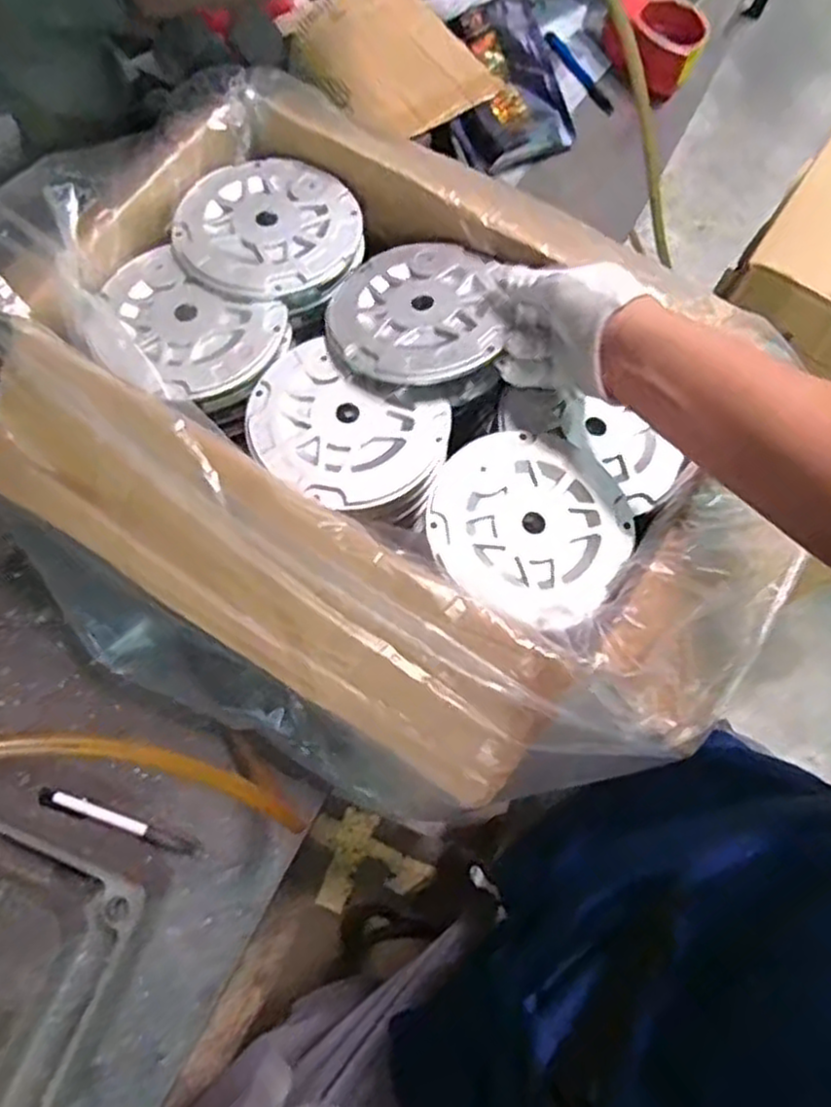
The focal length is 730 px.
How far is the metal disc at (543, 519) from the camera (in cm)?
48.9
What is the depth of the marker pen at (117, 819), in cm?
59.1
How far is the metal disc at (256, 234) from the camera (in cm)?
54.7
